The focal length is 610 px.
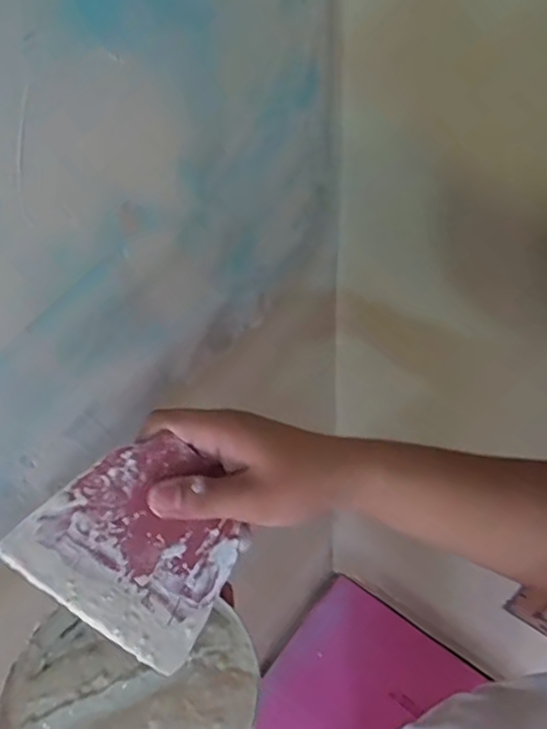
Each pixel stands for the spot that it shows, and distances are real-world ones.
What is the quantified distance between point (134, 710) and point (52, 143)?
0.33 metres

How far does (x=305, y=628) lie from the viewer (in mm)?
1405

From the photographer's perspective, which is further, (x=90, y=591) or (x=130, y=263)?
(x=130, y=263)

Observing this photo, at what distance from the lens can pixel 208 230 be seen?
19.75 inches

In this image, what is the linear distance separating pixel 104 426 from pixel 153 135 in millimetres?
240

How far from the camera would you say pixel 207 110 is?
0.43m

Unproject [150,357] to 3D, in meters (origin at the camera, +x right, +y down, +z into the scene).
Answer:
(-0.106, -0.006, 0.520)

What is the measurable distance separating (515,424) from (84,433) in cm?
50.3

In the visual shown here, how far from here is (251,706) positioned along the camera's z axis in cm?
35.8

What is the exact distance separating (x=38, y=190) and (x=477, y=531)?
0.34 metres

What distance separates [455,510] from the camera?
388 mm

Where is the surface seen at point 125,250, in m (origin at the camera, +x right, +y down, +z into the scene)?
(-0.106, -0.081, 0.428)

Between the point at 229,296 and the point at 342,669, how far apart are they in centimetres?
110.0

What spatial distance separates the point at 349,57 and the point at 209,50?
0.17m

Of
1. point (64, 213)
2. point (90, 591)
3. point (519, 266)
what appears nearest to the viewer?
point (90, 591)

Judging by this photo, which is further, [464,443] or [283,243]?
[464,443]

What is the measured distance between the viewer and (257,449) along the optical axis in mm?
361

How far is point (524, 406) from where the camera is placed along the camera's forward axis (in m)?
0.71

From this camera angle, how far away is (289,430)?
383mm

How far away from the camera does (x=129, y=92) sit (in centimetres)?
36.8

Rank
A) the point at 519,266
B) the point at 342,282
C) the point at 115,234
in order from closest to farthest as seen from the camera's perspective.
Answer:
the point at 115,234 → the point at 519,266 → the point at 342,282

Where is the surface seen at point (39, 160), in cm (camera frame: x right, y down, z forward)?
(-13.4, -11.7, 34.1)
